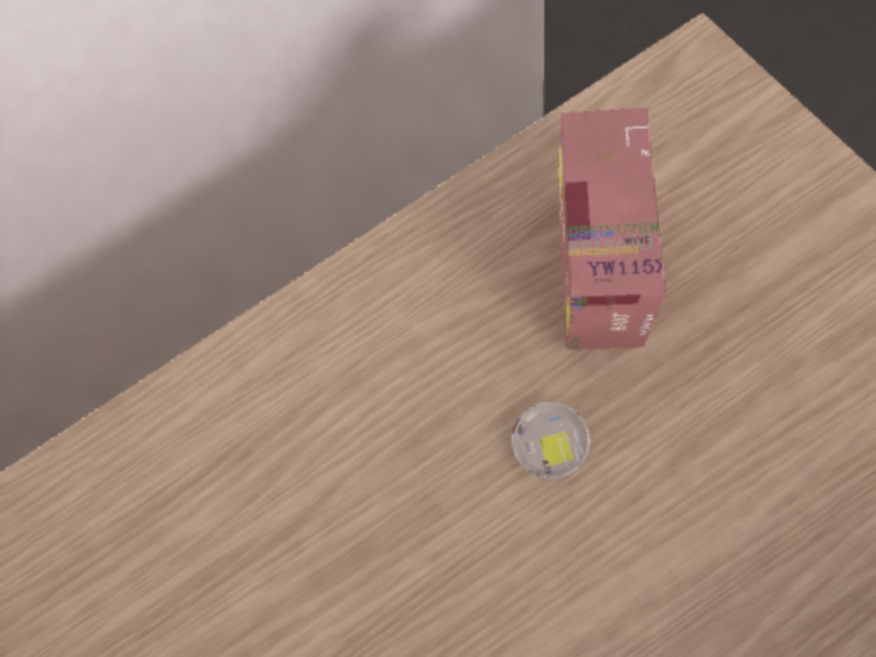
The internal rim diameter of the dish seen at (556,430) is 0.070 meters.
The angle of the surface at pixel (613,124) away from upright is 90 degrees.
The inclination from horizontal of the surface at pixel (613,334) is 90 degrees.
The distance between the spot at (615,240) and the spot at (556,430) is 0.202 meters.
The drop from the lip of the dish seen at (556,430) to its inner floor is 0.009 meters.
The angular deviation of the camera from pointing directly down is 21 degrees.
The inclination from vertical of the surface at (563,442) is 90 degrees.
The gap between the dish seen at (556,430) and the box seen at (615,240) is 0.059 meters.
